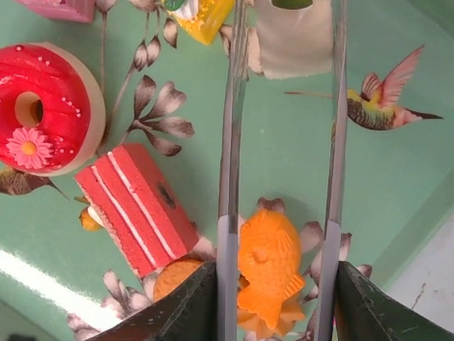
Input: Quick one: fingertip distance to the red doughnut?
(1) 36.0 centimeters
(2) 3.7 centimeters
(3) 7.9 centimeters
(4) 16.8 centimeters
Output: (4)
